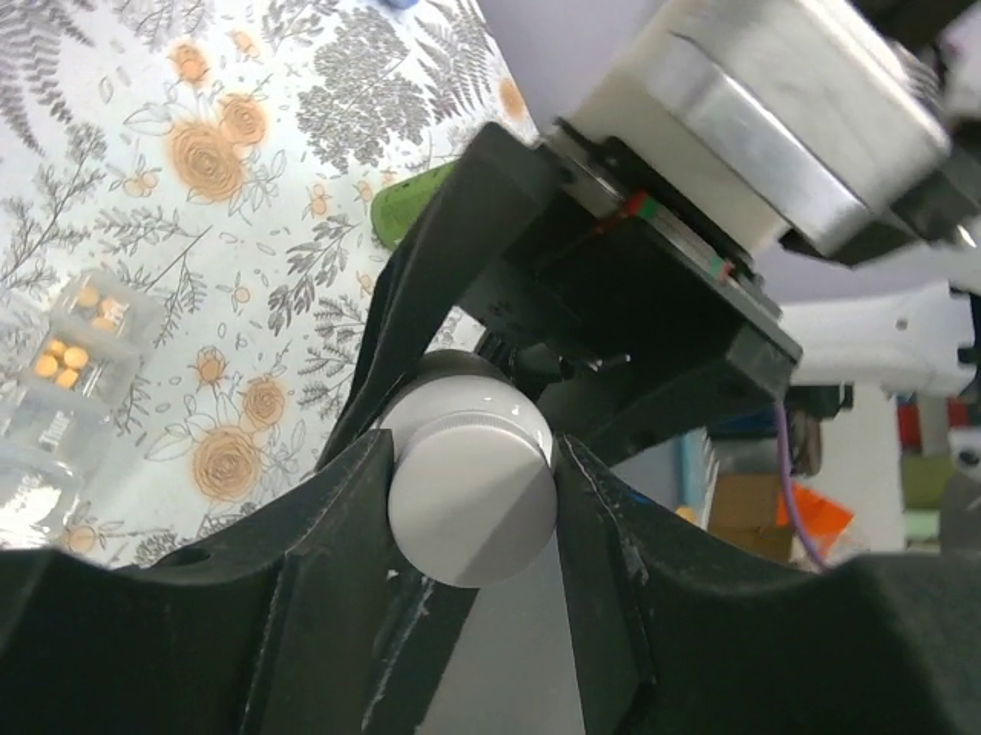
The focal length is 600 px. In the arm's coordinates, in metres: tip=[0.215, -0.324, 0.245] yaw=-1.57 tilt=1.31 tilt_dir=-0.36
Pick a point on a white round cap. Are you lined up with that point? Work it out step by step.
White round cap: pixel (471, 498)
Where the gripper would land, going straight down: (96, 481)
Offset right in the image ≈ -0.010 m, ignoring height (the point only appears right of the landing spot because of the viewpoint)
Offset up in the image ≈ -0.013 m
Image right, in the arm's axes = (cos(yaw), sin(yaw)) = (cos(-1.57), sin(-1.57)) = (0.001, -1.000)
Image up, in the arm's axes = (-sin(yaw), cos(yaw)) = (1.000, 0.001)
Move = offset right * image right + offset up * image up = -0.010 * (0.001, -1.000) + (-0.013) * (1.000, 0.001) = (-0.013, 0.010) m
Goal = tip + move = (0.215, -0.324) + (-0.013, 0.010) = (0.202, -0.314) m
Length of the move = sqrt((-0.013)^2 + 0.010^2) = 0.016 m
Lined up (within 0.02 m)? 0.016 < 0.02, so yes
